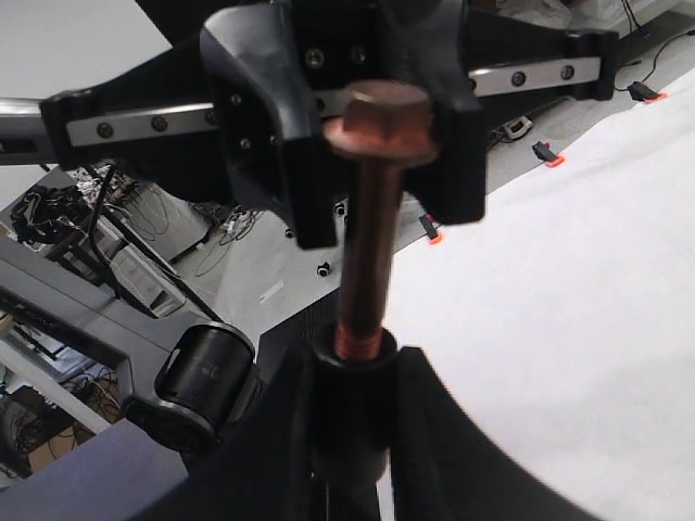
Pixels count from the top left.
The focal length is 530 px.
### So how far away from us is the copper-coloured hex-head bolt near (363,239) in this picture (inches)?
Somewhere near 3.5 in.

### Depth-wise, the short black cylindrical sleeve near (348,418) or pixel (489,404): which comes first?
It's the short black cylindrical sleeve near (348,418).

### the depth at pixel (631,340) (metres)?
0.401 m, roughly.

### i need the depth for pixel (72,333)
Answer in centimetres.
I'd say 45.4 cm.

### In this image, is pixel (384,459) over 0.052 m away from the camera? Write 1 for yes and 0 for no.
1

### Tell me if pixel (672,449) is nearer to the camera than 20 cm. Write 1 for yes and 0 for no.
0

